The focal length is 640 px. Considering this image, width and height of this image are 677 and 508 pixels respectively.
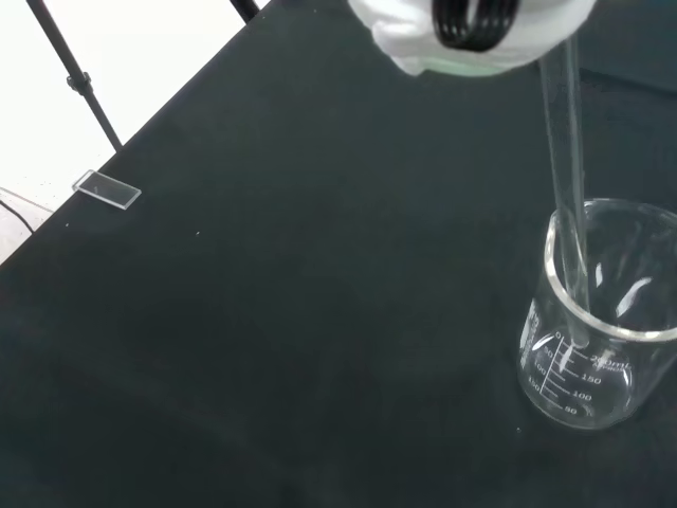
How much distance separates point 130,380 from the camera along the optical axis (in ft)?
1.17

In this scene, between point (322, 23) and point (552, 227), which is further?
point (322, 23)

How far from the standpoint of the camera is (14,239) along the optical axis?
57.66 inches

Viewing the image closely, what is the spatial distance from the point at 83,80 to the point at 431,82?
2.457 ft

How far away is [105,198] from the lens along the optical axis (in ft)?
1.44

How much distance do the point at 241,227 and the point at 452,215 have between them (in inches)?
5.30

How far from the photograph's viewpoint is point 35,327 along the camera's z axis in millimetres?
381

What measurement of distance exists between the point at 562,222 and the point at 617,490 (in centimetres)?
12.9

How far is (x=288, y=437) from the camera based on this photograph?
329 mm

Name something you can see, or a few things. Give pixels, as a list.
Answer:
- glass rod [565, 180]

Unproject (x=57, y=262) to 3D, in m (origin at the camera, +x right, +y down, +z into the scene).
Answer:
(-0.178, 0.005, 0.409)

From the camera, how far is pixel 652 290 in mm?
297

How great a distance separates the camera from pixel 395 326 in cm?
36.3

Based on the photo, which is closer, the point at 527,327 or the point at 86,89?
the point at 527,327

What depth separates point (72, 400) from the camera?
35.1 centimetres

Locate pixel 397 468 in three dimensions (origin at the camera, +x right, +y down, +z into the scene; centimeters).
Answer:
(2.7, 10.4, 31.6)

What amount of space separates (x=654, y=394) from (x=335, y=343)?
165 millimetres

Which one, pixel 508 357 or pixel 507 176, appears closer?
pixel 508 357
